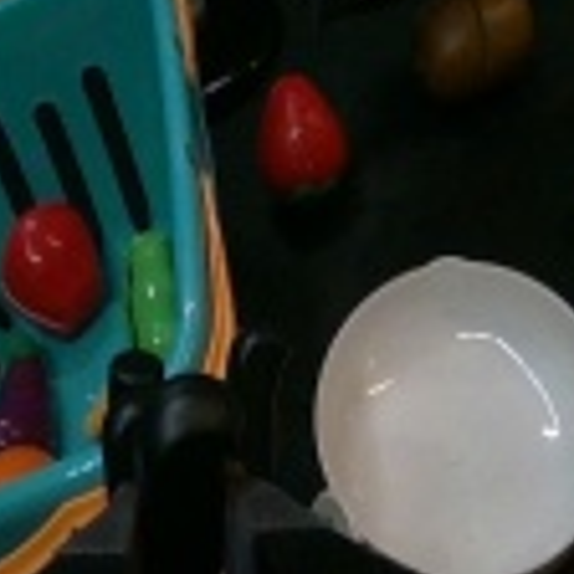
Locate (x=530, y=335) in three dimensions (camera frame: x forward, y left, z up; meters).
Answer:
(0.331, -0.094, -0.015)

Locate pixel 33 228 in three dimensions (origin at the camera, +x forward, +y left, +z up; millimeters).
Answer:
(408, 132, 24)

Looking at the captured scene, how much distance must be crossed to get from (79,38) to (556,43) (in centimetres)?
23.8

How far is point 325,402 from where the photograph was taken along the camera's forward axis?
0.331m

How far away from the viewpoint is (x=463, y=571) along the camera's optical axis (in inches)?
11.53

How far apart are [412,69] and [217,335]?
0.787 feet

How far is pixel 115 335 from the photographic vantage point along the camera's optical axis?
41.6cm

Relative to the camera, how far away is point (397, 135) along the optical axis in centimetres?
43.2

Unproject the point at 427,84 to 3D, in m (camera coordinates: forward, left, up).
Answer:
(0.420, -0.068, 0.074)

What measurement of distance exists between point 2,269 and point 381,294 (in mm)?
199

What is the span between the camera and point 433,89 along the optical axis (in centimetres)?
41.9

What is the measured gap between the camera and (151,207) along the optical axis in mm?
430

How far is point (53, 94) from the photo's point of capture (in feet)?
1.338

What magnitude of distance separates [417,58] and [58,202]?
19.2 cm

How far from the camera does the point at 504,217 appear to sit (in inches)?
15.33

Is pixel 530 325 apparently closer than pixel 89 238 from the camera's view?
Yes

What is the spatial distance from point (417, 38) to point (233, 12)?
0.463 ft

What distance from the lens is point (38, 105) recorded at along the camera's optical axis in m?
0.410

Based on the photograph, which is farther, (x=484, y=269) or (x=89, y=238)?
(x=89, y=238)

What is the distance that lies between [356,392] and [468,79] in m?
0.142
